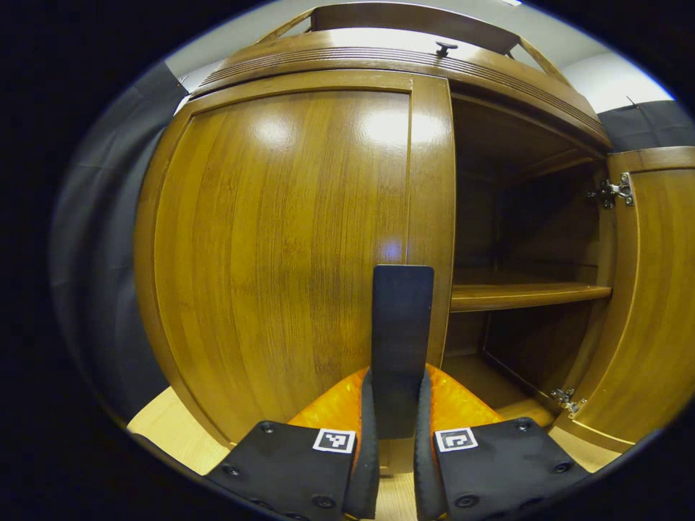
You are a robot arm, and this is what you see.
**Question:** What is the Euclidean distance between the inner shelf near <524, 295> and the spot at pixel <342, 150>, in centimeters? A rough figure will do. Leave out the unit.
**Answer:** 21

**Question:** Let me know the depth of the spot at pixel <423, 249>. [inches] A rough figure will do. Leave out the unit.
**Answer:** 6

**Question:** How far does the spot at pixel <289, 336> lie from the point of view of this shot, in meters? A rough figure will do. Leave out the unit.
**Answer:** 0.16

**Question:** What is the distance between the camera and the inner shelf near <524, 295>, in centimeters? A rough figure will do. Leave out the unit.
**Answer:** 16

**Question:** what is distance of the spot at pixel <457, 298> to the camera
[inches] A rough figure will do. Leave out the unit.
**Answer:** 6

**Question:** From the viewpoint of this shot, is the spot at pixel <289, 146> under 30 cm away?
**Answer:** yes

